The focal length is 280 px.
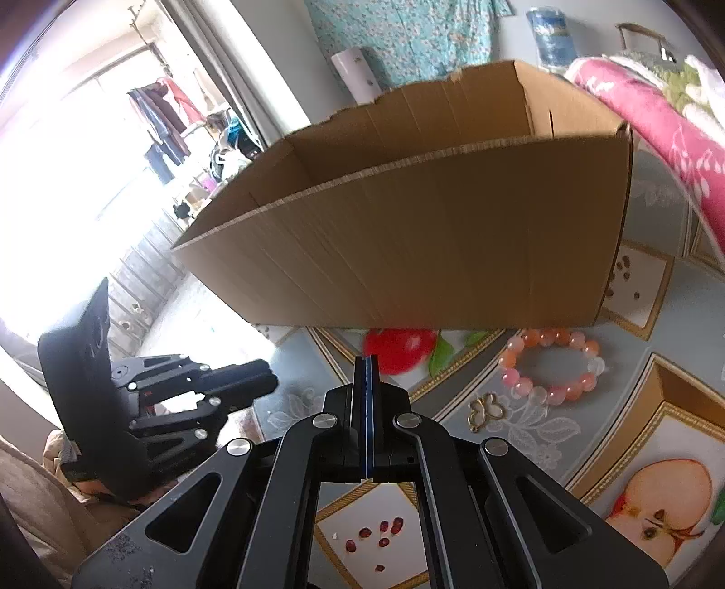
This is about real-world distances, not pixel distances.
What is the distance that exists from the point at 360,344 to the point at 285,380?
66mm

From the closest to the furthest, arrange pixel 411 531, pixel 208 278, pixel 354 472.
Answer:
pixel 354 472 < pixel 411 531 < pixel 208 278

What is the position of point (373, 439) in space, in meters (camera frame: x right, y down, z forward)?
(0.002, 0.041, 0.074)

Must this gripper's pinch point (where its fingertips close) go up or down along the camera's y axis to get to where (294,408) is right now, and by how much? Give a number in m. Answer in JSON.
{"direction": "down", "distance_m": 0.040}

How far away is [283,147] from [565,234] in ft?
1.064

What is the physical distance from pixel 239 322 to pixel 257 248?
160mm

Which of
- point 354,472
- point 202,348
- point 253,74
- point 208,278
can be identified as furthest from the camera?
point 253,74

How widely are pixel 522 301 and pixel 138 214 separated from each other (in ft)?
8.505

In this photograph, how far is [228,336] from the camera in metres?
0.276

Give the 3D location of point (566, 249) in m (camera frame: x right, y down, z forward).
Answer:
(0.082, -0.020, 0.092)

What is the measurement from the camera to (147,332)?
1.725 metres

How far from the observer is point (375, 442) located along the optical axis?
7.3cm

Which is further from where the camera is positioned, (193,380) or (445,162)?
(193,380)

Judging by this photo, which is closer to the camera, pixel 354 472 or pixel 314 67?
pixel 354 472

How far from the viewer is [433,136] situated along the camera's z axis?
0.256 m

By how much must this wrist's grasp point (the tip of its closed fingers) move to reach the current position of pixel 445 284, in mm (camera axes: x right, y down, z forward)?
(37, -43, 5)

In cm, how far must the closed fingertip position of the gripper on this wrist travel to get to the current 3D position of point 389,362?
4.2

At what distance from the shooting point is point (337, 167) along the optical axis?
12.76 inches

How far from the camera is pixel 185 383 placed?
16.2 cm

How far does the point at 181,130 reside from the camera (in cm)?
142.4

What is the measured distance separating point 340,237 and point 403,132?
210mm

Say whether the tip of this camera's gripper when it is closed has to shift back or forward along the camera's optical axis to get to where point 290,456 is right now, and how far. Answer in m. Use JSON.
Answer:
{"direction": "back", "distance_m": 0.068}

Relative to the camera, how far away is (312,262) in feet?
0.491

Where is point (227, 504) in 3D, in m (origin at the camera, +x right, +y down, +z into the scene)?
(-0.031, 0.046, 0.043)

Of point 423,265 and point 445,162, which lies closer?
point 445,162

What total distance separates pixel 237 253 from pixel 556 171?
0.172 m

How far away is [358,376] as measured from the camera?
102mm
